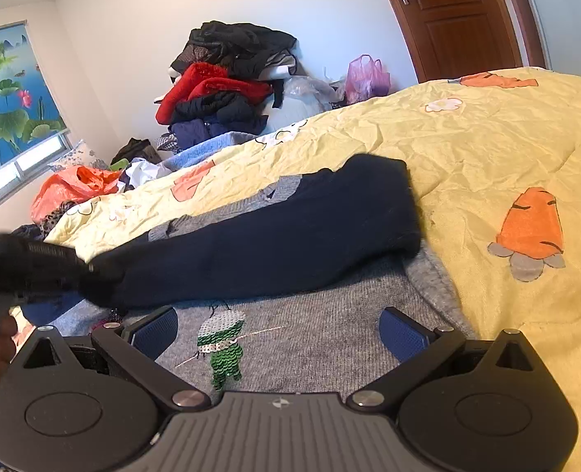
distance from camera to point 282,130 (meters)? Round it. Number only.
Answer:
0.56
Give me the range from the camera to point 90,232. (Unit: meters) Round it. Number only.
Answer:
0.56
Of point 28,173 and point 64,198, is the latter farther from the camera?
Answer:
No.
By how much does the camera's distance to point 494,21 exceed its distance to point 15,259 (meters)? Round it. Number only.
Answer:
1.25
depth of point 98,363
(Unit: meters) Round it. Number only.
Answer:
0.07
